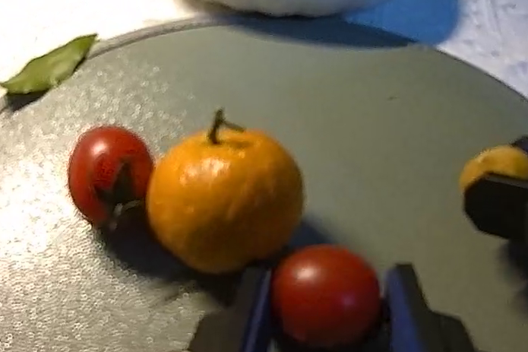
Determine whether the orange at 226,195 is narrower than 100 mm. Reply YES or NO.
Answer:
YES
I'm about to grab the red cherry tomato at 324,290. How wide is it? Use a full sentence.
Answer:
To fit around the red cherry tomato at 324,290, the fingers should spread 26 mm.
